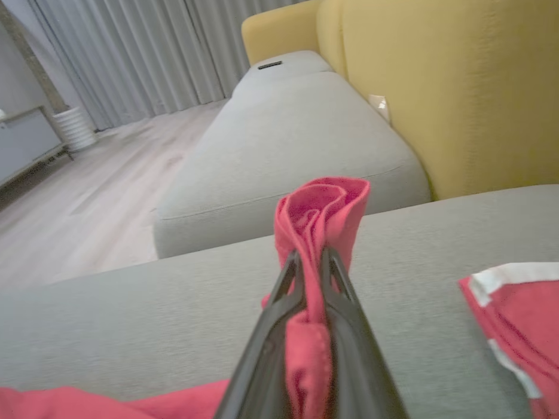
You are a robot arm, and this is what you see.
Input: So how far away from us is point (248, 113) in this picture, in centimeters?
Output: 97.5 centimeters
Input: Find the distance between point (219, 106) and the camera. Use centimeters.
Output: 336.5 centimeters
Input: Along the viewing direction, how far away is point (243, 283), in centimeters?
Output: 30.2 centimeters
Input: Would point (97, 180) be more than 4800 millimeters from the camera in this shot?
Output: no
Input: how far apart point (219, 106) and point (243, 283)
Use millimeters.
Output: 3342 millimeters
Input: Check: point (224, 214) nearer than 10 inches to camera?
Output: no
